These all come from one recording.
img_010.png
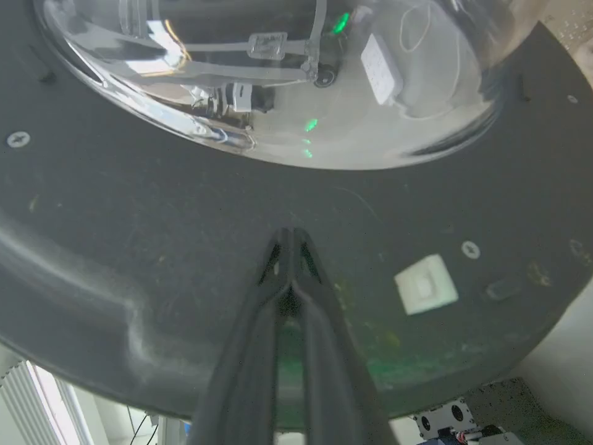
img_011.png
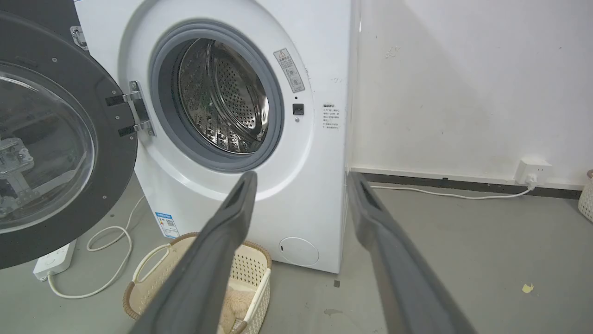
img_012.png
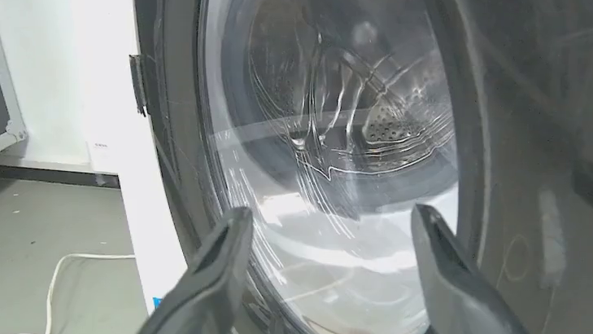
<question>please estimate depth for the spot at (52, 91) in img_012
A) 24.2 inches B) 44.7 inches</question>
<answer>B)</answer>
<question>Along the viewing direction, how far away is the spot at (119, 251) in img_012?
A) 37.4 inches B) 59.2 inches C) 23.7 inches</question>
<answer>A)</answer>
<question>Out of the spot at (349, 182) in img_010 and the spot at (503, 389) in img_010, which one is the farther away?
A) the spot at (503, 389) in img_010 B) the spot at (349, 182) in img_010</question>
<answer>A)</answer>
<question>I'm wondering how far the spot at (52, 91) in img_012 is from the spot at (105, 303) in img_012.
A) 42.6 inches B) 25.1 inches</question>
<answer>B)</answer>
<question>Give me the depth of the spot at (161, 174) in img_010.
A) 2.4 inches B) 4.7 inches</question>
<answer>B)</answer>
